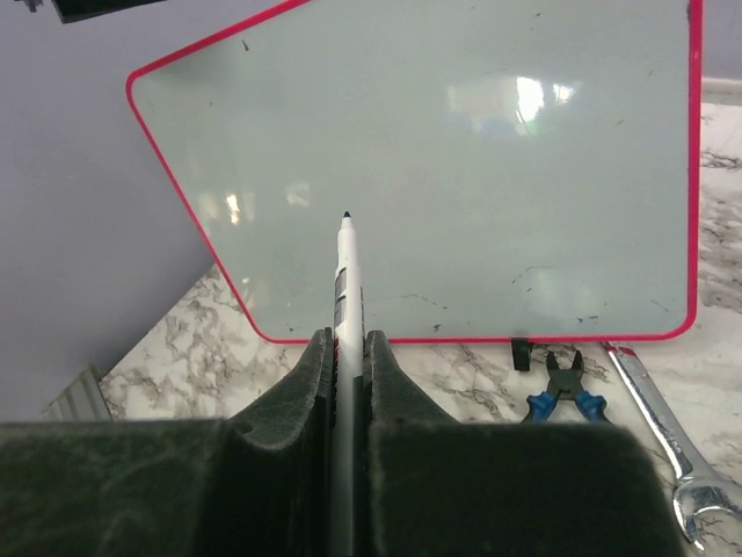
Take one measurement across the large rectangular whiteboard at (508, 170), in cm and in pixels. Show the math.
Actual span ≈ 41.7 cm
Endpoints: (167, 170), (697, 170)
Span in pixels = 697 - 167 = 530 px
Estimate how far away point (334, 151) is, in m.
0.359
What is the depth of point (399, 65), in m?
0.300
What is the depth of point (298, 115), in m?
0.348
